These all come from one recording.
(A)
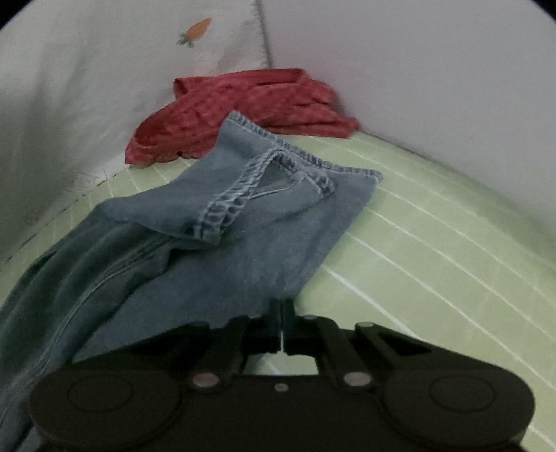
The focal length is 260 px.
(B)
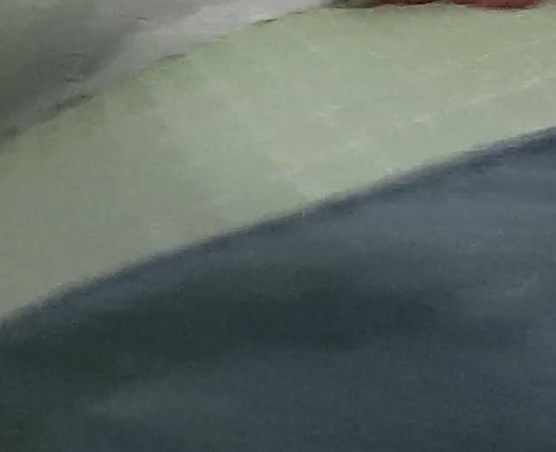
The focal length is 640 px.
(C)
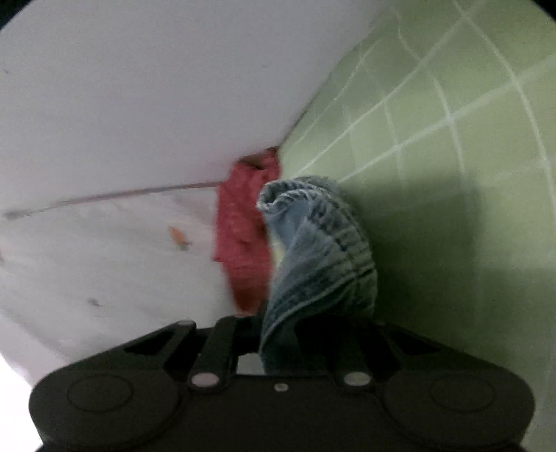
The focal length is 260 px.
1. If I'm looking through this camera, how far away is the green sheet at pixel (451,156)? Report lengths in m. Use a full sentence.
The estimated depth of the green sheet at pixel (451,156) from the camera is 0.097 metres.
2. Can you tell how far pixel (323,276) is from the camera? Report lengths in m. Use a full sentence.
The distance between the lens and pixel (323,276) is 0.091 metres.
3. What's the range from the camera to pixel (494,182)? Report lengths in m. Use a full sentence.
Seen from the camera, pixel (494,182) lies at a depth of 0.076 metres.
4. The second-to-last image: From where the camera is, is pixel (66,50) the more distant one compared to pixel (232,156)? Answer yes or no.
yes
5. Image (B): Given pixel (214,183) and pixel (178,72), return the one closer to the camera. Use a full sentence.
For pixel (214,183) versus pixel (178,72), closer to the camera is pixel (214,183).
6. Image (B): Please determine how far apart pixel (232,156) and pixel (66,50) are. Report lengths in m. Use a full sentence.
The straight-line distance between pixel (232,156) and pixel (66,50) is 0.192 metres.
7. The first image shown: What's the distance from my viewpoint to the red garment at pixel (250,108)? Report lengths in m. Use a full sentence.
The depth of the red garment at pixel (250,108) is 0.323 metres.
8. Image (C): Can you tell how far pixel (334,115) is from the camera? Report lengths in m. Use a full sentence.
From the lens, pixel (334,115) is about 0.212 metres away.
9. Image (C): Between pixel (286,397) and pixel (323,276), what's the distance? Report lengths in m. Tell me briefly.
Straight-line distance, pixel (286,397) to pixel (323,276): 0.049 metres.
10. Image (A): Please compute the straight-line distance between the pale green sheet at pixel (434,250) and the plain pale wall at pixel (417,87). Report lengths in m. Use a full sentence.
A straight line from the pale green sheet at pixel (434,250) to the plain pale wall at pixel (417,87) would be 0.225 metres long.
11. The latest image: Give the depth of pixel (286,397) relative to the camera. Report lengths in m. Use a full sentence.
In camera coordinates, pixel (286,397) has a depth of 0.049 metres.
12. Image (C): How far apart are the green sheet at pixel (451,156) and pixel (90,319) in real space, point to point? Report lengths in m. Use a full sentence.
The segment joining the green sheet at pixel (451,156) and pixel (90,319) has a length of 0.798 metres.
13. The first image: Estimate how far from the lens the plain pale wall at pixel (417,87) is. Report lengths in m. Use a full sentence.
Judging by eye, the plain pale wall at pixel (417,87) is 0.261 metres from the camera.
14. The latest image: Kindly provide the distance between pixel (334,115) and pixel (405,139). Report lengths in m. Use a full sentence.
The straight-line distance between pixel (334,115) and pixel (405,139) is 0.103 metres.
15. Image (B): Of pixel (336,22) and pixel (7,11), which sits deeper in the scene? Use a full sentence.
For pixel (336,22) versus pixel (7,11), the deeper object is pixel (336,22).
